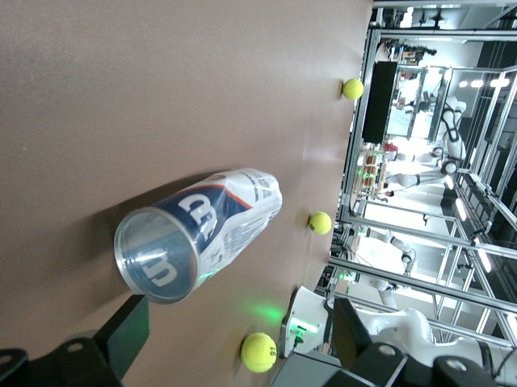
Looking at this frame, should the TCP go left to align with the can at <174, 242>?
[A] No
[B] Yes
B

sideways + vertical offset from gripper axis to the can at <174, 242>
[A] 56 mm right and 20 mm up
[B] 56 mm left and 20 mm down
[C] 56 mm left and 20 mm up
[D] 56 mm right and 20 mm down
C

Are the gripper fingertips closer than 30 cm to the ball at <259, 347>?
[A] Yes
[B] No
B

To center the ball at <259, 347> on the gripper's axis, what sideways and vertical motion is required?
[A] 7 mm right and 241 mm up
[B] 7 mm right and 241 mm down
B

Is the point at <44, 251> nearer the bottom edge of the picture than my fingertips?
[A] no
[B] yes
A

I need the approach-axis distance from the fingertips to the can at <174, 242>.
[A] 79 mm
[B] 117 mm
A

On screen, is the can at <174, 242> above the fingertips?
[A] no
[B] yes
B

